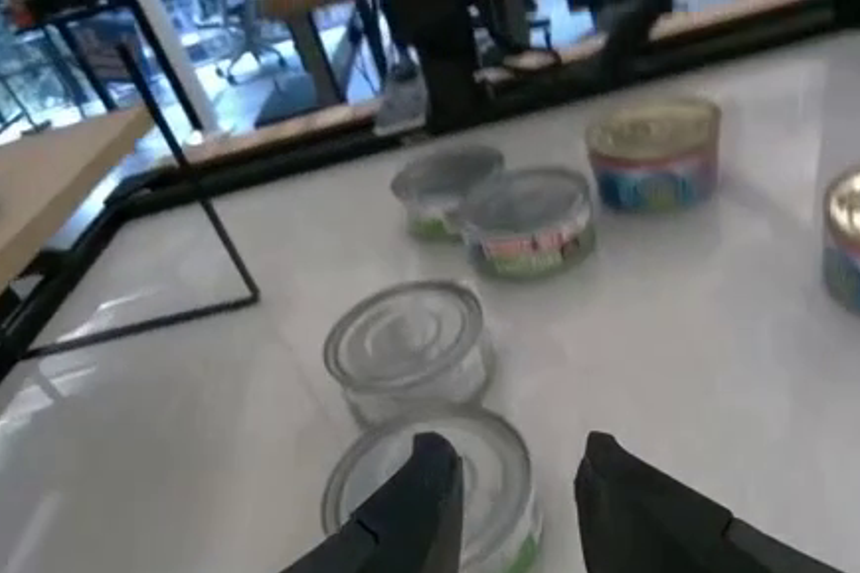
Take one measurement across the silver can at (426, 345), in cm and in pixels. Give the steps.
Real size ≈ 8.3 cm
Endpoints: (327, 367), (488, 332)
Size in pixels = √((488 - 327)² + (367 - 332)²) = 165 px
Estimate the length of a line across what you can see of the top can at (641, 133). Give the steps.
Real size ≈ 8.3 cm
Endpoints: (587, 144), (721, 117)
Size in pixels = √((721 - 587)² + (144 - 117)²) = 137 px
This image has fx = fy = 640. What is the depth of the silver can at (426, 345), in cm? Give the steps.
Depth = focal length × real size / size in pixels = 640 × 8.3 / 165 = 32.2 cm
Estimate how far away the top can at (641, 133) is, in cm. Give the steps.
Depth = focal length × real size / size in pixels = 640 × 8.3 / 137 = 38.8 cm
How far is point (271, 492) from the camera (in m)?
0.317
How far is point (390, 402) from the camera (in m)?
0.309
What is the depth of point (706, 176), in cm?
40.4
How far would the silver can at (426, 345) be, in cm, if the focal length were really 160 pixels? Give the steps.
Depth = focal length × real size / size in pixels = 160 × 8.3 / 165 = 8.0 cm
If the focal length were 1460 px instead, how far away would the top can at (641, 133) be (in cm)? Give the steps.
Depth = focal length × real size / size in pixels = 1460 × 8.3 / 137 = 88.5 cm
